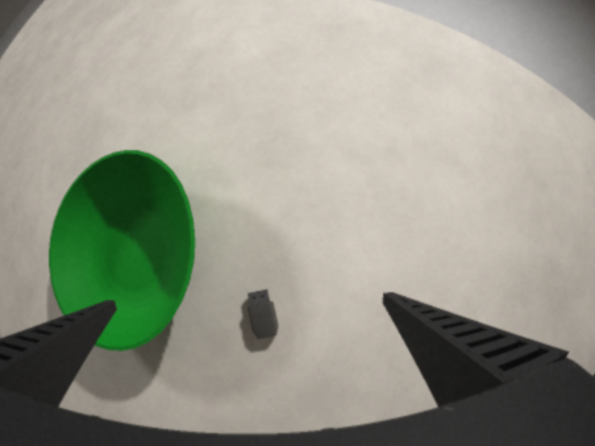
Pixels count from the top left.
**Question:** The bowl located at [124, 246] closer than pixel [292, 404]? Return a boolean.
**Answer:** false

**Question:** Tell me the distance from the viewpoint to the plug located at [262, 315]. Answer in centimeters. A rough figure will do. Tell me briefly.
**Answer:** Estimated at 19 centimetres.

**Question:** i need the depth for pixel [299, 307]
Answer in centimeters. A rough figure will do. Tell me briefly.
**Answer:** About 20 centimetres.

**Question:** Looking at this photo, what's the depth of pixel [340, 204] in centimeters? A rough figure will do. Tell me briefly.
**Answer:** 21 centimetres from the camera.

**Question:** Tell me the distance from the viewpoint to pixel [411, 104]. Answer in centimeters. A rough figure will do. Tell me briefly.
**Answer:** Close to 21 centimetres.

**Question:** quick q: pixel [467, 219] under 40 centimetres from the cam? Return a boolean.
**Answer:** true

**Question:** Is pixel [256, 251] in excess of 9.7 centimetres from the lens? Return a boolean.
**Answer:** true

**Question:** Need depth of pixel [152, 170] from the camera. Answer in centimeters. A rough figure will do. Tell me briefly.
**Answer:** Roughly 20 centimetres from the viewpoint.

